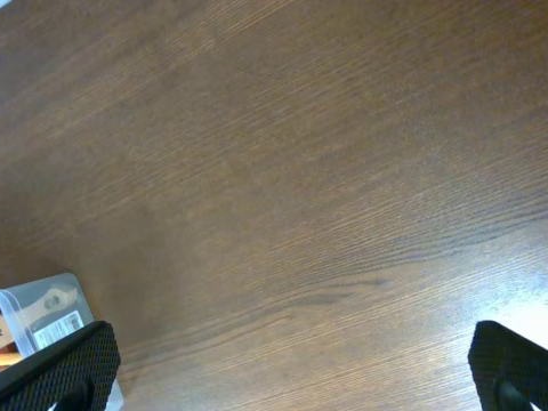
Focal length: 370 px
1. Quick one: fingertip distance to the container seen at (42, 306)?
approximately 34.6 cm
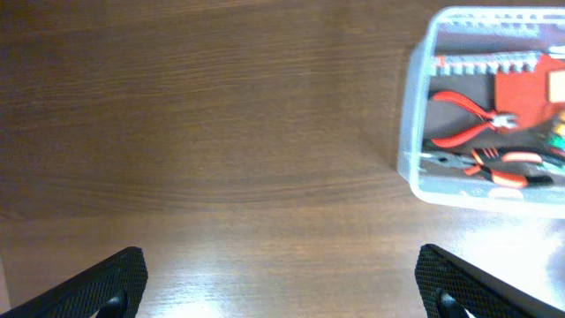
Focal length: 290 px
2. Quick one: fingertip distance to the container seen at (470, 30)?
approximately 36.1 cm
